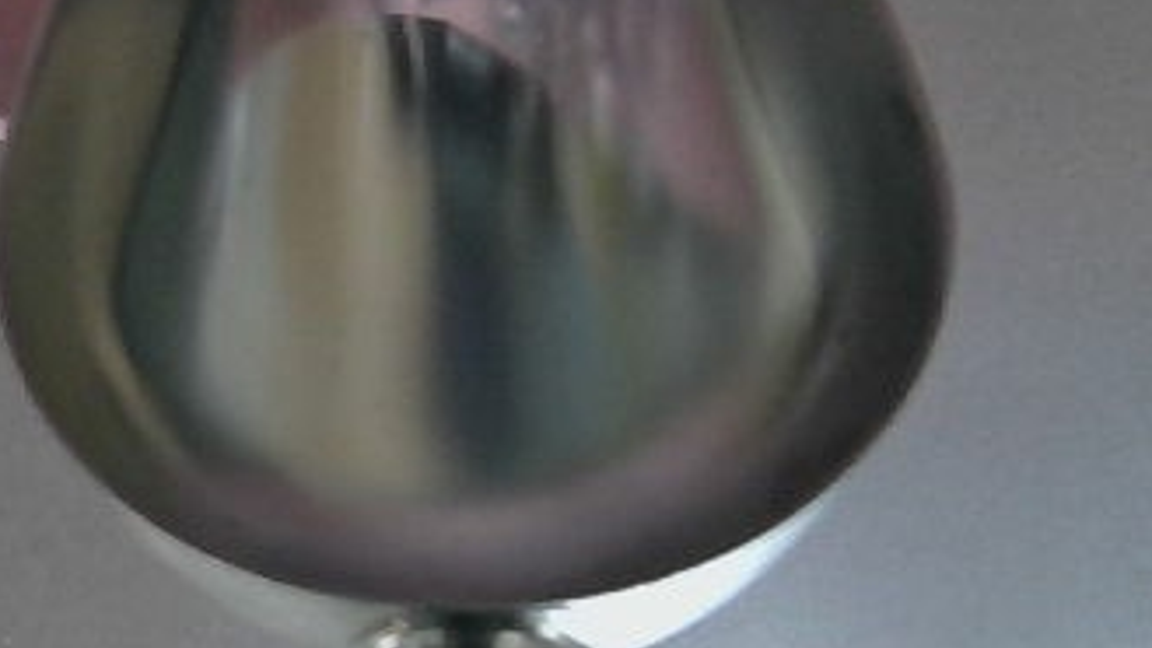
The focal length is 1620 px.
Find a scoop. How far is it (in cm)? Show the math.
Location: (474, 208)
Edges: (169, 548), (942, 210)
Apparent size = √((942 − 169)² + (548 − 210)²) = 844 px
Actual size ≈ 6.8 cm
Distance from the camera = focal length × actual size ÷ apparent size = 1620 × 6.8 ÷ 844 = 13.1 cm
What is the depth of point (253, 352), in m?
0.123
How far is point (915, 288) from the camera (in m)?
0.129
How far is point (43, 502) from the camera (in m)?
0.377
